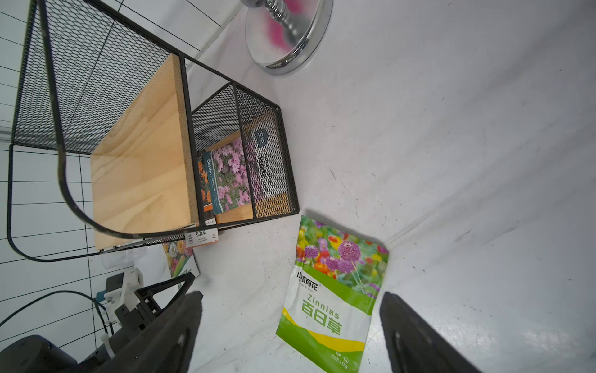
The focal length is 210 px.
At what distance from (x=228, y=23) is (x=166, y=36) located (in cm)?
14.5

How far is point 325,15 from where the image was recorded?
0.274 metres

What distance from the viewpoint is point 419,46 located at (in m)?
0.223

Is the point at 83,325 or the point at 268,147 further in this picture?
the point at 83,325

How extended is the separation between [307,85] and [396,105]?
12.6 cm

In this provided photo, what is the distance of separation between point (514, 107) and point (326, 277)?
0.821ft

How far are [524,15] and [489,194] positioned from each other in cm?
14.6

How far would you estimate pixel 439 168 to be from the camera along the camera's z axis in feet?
0.701

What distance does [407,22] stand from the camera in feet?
0.753

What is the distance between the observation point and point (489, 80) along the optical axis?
192mm

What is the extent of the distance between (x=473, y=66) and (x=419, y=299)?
0.734ft

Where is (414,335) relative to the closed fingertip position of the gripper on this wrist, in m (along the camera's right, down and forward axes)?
(0.042, -0.003, -0.023)

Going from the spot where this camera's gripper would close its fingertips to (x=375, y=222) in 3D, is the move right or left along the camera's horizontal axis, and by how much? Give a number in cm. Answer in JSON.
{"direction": "right", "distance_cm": 10.0}

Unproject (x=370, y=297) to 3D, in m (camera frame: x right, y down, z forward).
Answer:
(0.094, 0.123, 0.248)

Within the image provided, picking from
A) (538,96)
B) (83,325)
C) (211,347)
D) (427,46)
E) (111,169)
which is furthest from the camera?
(83,325)

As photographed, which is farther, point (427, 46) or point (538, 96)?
point (427, 46)

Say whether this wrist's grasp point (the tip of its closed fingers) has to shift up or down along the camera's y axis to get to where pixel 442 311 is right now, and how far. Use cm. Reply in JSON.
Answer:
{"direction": "down", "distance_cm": 6.8}

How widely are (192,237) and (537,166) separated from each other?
1.708ft

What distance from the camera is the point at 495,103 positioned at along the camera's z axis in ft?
0.624

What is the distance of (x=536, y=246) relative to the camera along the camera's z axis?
0.176 meters

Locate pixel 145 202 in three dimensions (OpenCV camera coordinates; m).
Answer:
(-0.155, 0.016, 0.221)

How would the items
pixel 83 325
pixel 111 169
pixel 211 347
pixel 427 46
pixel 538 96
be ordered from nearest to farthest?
pixel 538 96 < pixel 427 46 < pixel 111 169 < pixel 211 347 < pixel 83 325

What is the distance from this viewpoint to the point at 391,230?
0.239 metres

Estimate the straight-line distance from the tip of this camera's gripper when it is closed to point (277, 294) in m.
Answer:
0.263

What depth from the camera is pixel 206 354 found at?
44.1 centimetres

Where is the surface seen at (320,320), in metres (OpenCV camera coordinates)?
(0.040, 0.168, 0.281)

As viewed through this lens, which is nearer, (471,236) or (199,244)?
(471,236)
